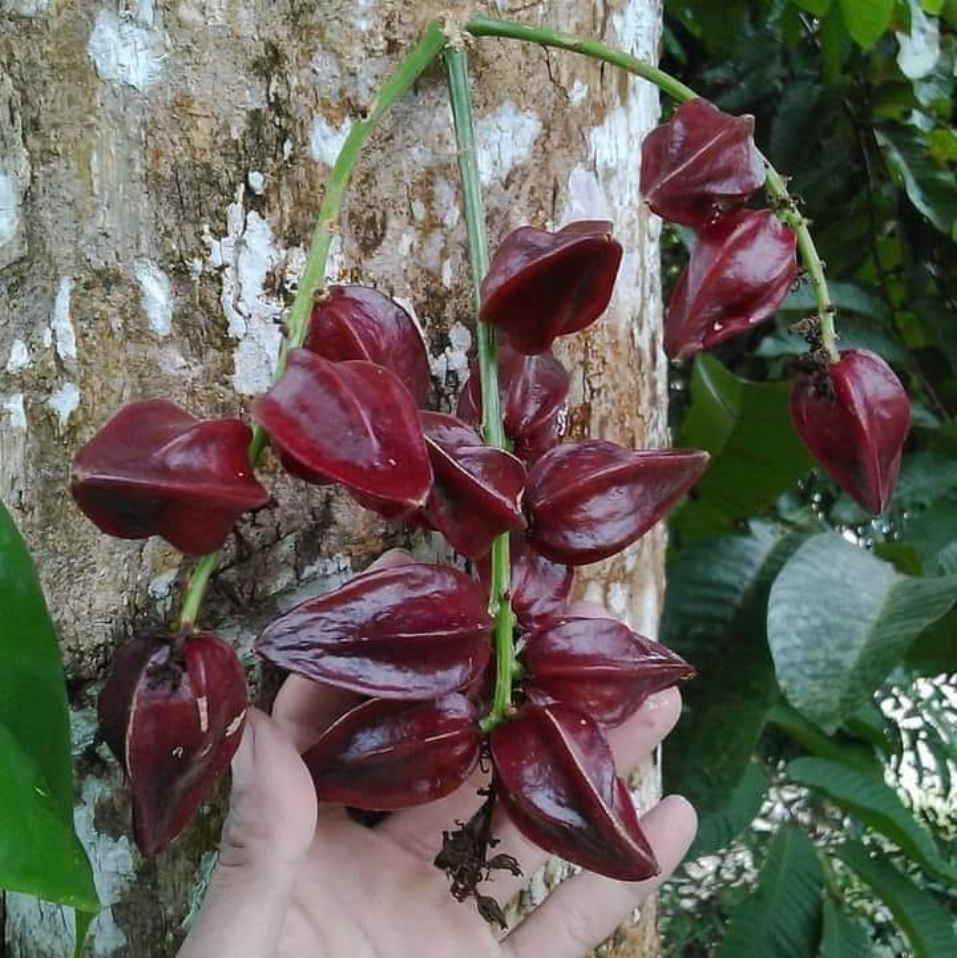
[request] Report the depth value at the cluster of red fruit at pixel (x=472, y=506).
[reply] approximately 42.8 centimetres
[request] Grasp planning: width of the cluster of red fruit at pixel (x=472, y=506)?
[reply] approximately 22.1 centimetres
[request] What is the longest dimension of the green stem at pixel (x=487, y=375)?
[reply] approximately 17.7 centimetres
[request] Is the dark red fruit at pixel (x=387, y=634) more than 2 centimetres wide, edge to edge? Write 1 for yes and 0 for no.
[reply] 1
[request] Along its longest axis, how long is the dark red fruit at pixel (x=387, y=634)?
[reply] approximately 5.9 centimetres
